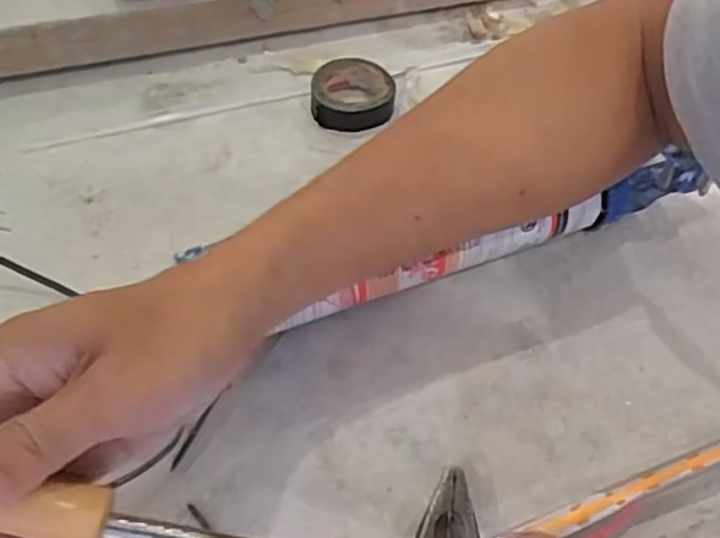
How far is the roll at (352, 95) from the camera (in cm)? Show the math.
Endpoints: (310, 95), (395, 95)
Real size ≈ 5.5 cm
Size in pixels = 395 - 310 = 85 px
Focal length ≈ 720 px
Depth = focal length × real size / size in pixels = 720 × 5.5 / 85 = 46.6 cm
